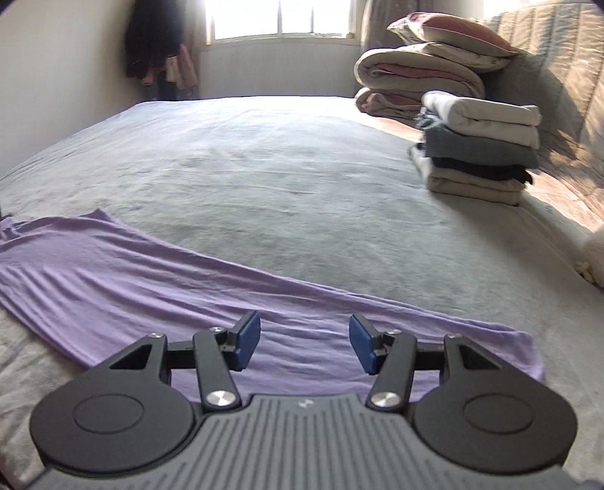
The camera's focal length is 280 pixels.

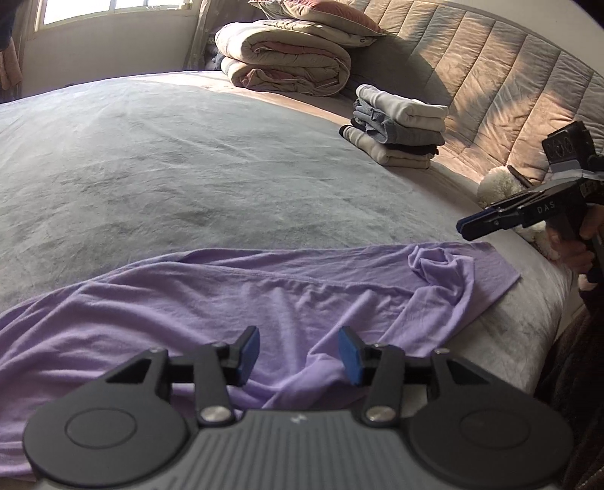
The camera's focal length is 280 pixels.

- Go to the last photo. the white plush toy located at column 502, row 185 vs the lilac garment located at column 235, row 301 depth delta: 339 millimeters
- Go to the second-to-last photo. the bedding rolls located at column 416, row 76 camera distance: 829 millimeters
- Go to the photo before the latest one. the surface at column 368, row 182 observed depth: 410 millimeters
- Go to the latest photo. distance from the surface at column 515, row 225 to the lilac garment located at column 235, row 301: 265 millimeters
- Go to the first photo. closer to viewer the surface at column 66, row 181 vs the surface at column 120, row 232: The surface at column 120, row 232
